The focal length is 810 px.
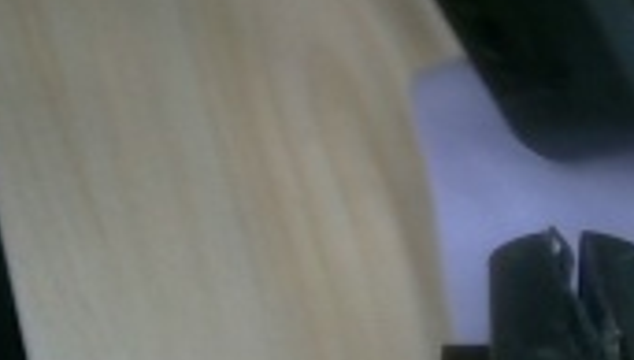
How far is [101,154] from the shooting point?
0.16 m

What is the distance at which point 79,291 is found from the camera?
151 millimetres

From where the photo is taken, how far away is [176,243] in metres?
0.15

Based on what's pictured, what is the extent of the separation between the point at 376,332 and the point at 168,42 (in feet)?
0.25

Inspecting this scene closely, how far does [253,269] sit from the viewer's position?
0.14 m

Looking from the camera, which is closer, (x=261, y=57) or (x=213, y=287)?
(x=213, y=287)

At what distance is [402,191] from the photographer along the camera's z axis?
14.5 centimetres

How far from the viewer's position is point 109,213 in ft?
0.52

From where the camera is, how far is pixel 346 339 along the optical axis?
0.14 m

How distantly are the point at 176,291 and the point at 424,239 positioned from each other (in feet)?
0.14

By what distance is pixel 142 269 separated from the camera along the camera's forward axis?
15.0 cm

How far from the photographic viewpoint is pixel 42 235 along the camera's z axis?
15.8 centimetres

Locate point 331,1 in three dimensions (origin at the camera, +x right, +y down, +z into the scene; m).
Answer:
(0.004, -0.036, 0.169)

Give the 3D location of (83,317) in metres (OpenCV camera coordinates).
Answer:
(-0.039, 0.024, 0.148)

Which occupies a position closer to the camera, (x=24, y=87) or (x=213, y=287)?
(x=213, y=287)

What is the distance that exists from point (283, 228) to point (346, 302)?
19 mm

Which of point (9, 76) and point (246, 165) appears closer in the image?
point (246, 165)

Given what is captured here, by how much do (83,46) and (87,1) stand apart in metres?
0.01

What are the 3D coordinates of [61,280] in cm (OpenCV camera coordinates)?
(-4.3, 1.8, 15.3)

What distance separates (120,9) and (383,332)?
90 millimetres

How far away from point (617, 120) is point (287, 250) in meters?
0.07
